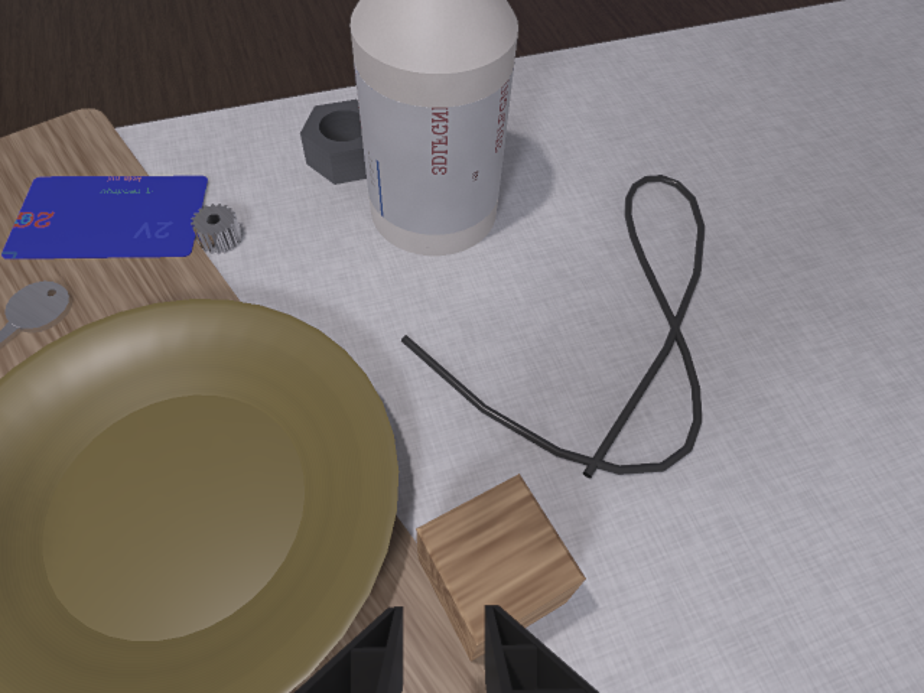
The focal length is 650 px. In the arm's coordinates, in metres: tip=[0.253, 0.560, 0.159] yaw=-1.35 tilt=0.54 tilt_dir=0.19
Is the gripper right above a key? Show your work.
Key: pixel (35, 309)
Spot straight below the gripper: (439, 683)
Error right in the picture ≈ -0.175 m
Error up in the picture ≈ 0.148 m
Picture right, in the arm's axes = (cos(yaw), sin(yaw)) = (cos(-1.35), sin(-1.35)) = (0.219, -0.976)
Picture up, in the arm's axes = (-sin(yaw), cos(yaw)) = (0.976, 0.219)
Move = error right * picture right + error up * picture up = -0.175 * (0.219, -0.976) + 0.148 * (0.976, 0.219) = (0.106, 0.203) m
New position = tip + move = (0.253, 0.560) + (0.106, 0.203) = (0.359, 0.763) m
Distance to move = sqrt(0.106^2 + 0.203^2) = 0.229 m
Lined up (within 0.02 m)? 0.229 >= 0.02, so no
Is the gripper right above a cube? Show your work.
Cube: pixel (497, 560)
Spot straight below the gripper: (439, 683)
Error right in the picture ≈ 0.017 m
Error up in the picture ≈ 0.030 m
Picture right, in the arm's axes = (cos(yaw), sin(yaw)) = (cos(-1.35), sin(-1.35)) = (0.219, -0.976)
Picture up, in the arm's axes = (-sin(yaw), cos(yaw)) = (0.976, 0.219)
Move = error right * picture right + error up * picture up = 0.017 * (0.219, -0.976) + 0.030 * (0.976, 0.219) = (0.033, -0.010) m
New position = tip + move = (0.253, 0.560) + (0.033, -0.010) = (0.286, 0.550) m
Distance to move = sqrt(0.033^2 + (-0.010)^2) = 0.034 m
Lined up (within 0.02 m)? 0.034 >= 0.02, so no
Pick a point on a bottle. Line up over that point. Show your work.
Bottle: pixel (433, 116)
Spot straight below the gripper: (439, 683)
Error right in the picture ≈ -0.003 m
Error up in the picture ≈ 0.185 m
Picture right, in the arm's axes = (cos(yaw), sin(yaw)) = (cos(-1.35), sin(-1.35)) = (0.219, -0.976)
Picture up, in the arm's axes = (-sin(yaw), cos(yaw)) = (0.976, 0.219)
Move = error right * picture right + error up * picture up = -0.003 * (0.219, -0.976) + 0.185 * (0.976, 0.219) = (0.180, 0.043) m
New position = tip + move = (0.253, 0.560) + (0.180, 0.043) = (0.433, 0.603) m
Distance to move = sqrt(0.180^2 + 0.043^2) = 0.185 m
Already lined up (within 0.02 m)? 0.185 >= 0.02, so no
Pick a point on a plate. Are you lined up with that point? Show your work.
Plate: pixel (188, 503)
Spot straight below the gripper: (439, 683)
Error right in the picture ≈ -0.092 m
Error up in the picture ≈ 0.061 m
Picture right, in the arm's axes = (cos(yaw), sin(yaw)) = (cos(-1.35), sin(-1.35)) = (0.219, -0.976)
Picture up, in the arm's axes = (-sin(yaw), cos(yaw)) = (0.976, 0.219)
Move = error right * picture right + error up * picture up = -0.092 * (0.219, -0.976) + 0.061 * (0.976, 0.219) = (0.039, 0.103) m
New position = tip + move = (0.253, 0.560) + (0.039, 0.103) = (0.292, 0.663) m
Distance to move = sqrt(0.039^2 + 0.103^2) = 0.110 m
Lined up (within 0.02 m)? 0.110 >= 0.02, so no
